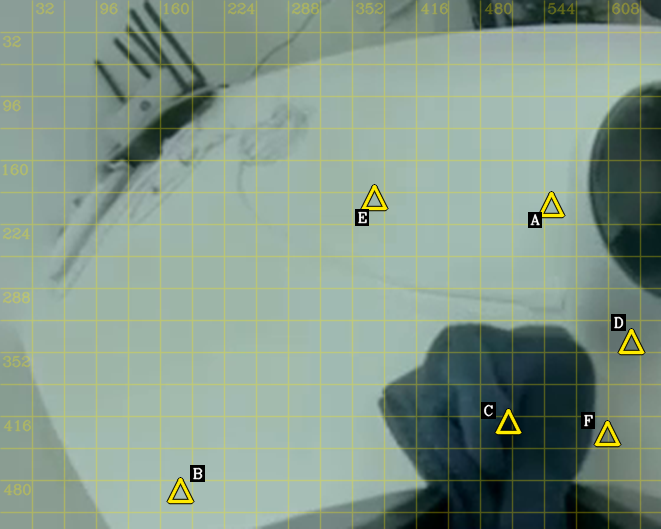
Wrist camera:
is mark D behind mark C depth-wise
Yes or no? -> yes
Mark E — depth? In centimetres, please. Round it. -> 27
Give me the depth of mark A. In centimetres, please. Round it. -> 18
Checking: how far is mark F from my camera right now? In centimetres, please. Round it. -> 10
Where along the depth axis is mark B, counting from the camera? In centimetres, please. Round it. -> 22
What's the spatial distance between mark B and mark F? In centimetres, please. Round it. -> 26
